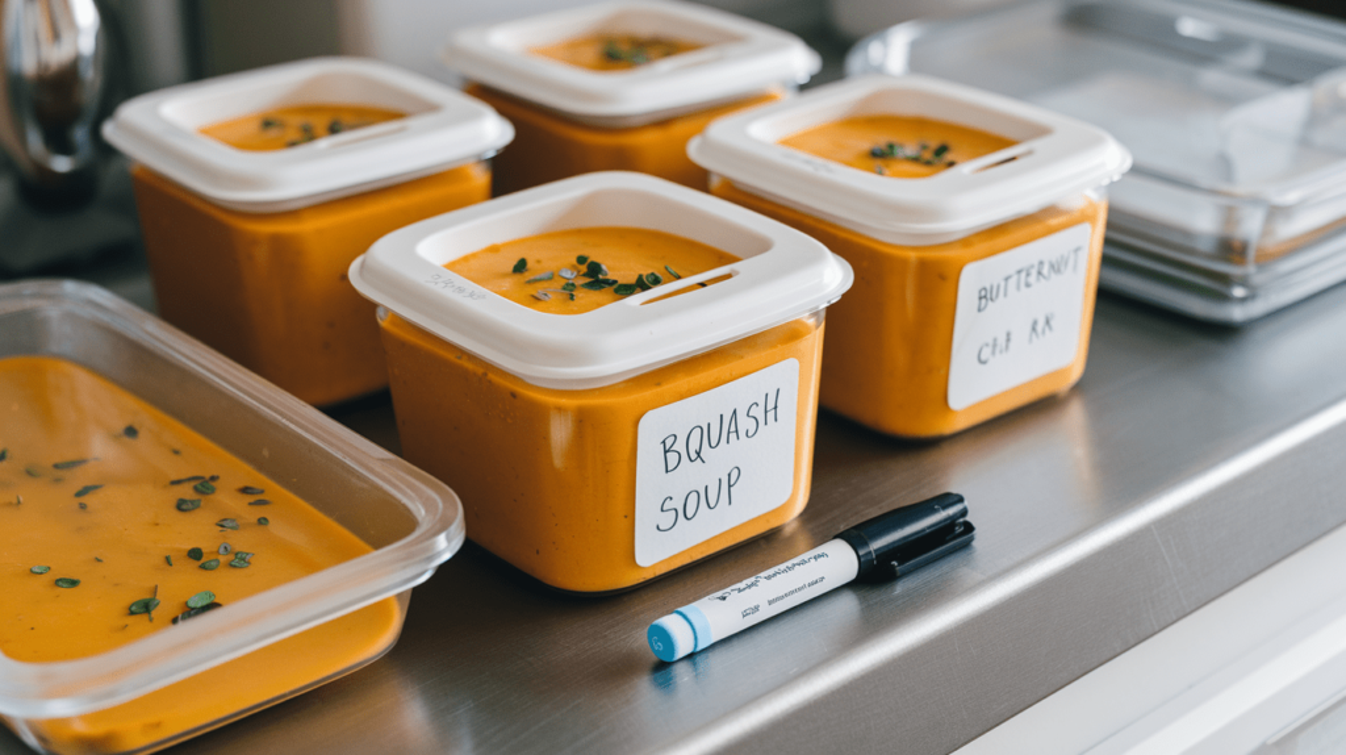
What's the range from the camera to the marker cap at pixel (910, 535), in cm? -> Around 70.5cm.
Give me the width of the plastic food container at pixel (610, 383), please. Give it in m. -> Around 0.145m.
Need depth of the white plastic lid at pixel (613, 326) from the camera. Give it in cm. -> Around 63.6cm.
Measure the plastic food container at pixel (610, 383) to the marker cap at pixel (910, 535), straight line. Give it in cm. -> Around 13.7cm.
